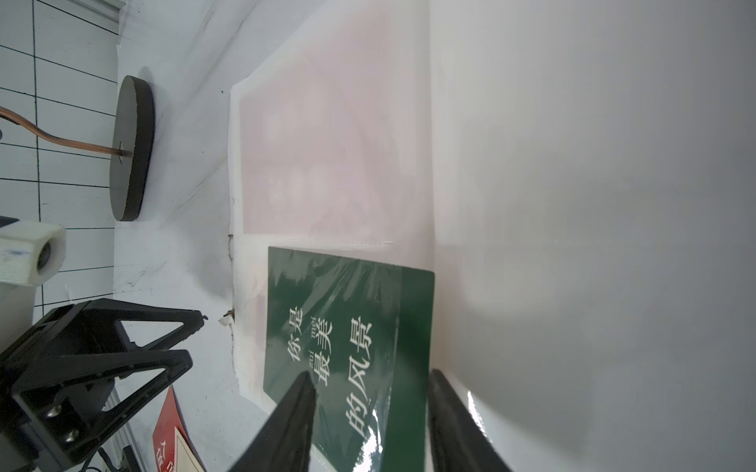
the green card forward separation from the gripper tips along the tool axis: 4.0 centimetres
